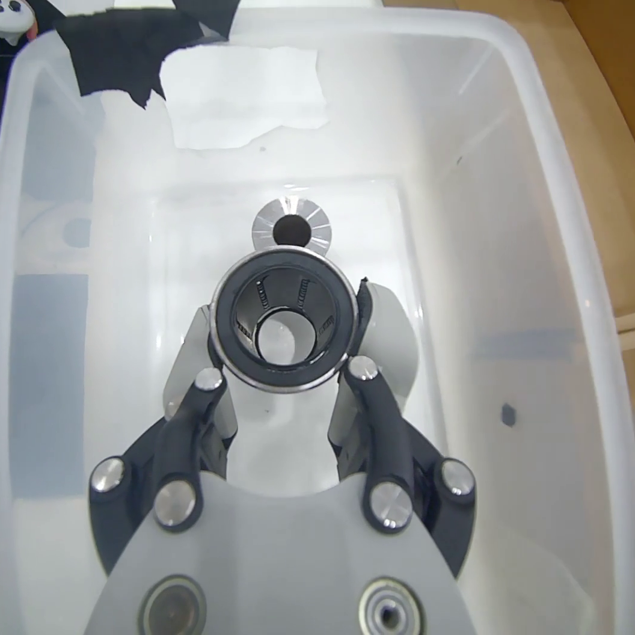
the bearing sleeve at 341,311 physical width - 2 inches
distance from the silver disc at 291,230 to the bin at 553,241 - 4 inches
depth at the silver disc at 291,230 - 5 inches
the bearing sleeve at 341,311 → the torn white paper label at 246,97 length - 4 inches
